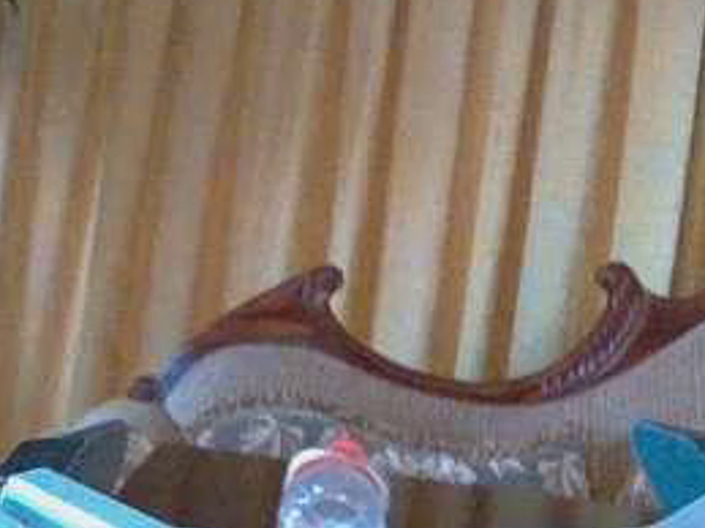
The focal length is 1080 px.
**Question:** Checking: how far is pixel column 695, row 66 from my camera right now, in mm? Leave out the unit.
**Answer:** 2547

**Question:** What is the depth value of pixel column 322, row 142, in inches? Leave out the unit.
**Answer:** 102.6

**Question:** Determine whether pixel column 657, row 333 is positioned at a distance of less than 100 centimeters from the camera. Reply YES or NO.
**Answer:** NO

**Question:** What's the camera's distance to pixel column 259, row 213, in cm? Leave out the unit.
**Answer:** 261.6

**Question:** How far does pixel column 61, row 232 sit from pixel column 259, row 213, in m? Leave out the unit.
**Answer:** 0.495

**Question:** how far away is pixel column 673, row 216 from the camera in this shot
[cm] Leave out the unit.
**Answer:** 255.5

